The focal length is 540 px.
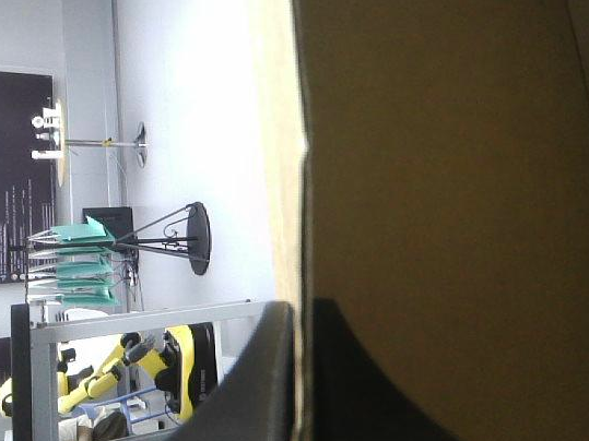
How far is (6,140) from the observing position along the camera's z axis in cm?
490.6

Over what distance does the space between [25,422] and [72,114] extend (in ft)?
13.409

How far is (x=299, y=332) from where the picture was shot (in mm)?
103

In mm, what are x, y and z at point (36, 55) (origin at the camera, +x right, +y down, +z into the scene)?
(-2411, -1554, 5057)

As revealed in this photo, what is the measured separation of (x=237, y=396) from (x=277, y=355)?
0.013 meters

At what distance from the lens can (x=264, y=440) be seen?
69 millimetres

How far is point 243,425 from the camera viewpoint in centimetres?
7.3

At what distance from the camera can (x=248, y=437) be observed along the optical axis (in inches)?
2.75

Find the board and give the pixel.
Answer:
[444, 182]

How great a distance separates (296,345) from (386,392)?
0.024 m

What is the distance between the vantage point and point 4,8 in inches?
194.48

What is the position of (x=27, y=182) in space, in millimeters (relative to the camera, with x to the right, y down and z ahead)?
(-2434, -348, 4977)

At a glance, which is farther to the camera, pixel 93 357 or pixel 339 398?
pixel 93 357

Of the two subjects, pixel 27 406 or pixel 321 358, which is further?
pixel 27 406

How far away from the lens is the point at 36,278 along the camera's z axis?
14.289 ft

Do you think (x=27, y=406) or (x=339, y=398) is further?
(x=27, y=406)

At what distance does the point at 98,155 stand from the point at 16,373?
3.997 metres

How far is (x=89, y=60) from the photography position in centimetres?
534.2
